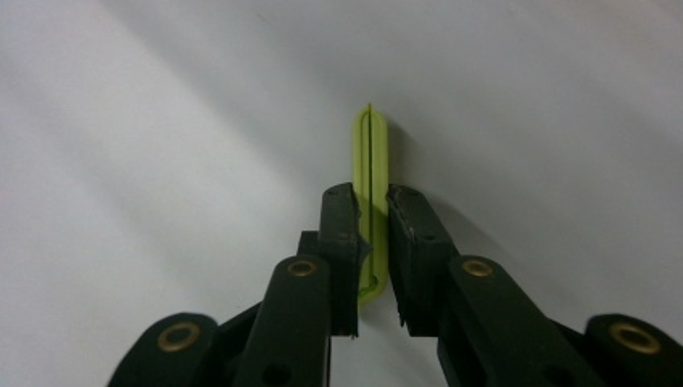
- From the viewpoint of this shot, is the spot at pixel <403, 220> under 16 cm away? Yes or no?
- Yes
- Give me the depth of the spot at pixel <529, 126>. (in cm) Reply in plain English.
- About 11.9 cm.
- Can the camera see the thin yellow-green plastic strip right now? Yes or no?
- Yes
